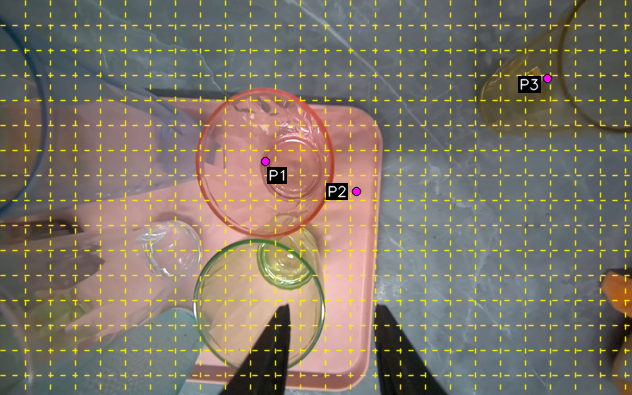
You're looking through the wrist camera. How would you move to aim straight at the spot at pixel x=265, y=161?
left: 62 mm and up: 12 mm
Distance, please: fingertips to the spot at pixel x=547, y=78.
180 mm
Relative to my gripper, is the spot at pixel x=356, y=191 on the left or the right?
right
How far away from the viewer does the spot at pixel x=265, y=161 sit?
223 mm
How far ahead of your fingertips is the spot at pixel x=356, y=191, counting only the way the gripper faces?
137 mm
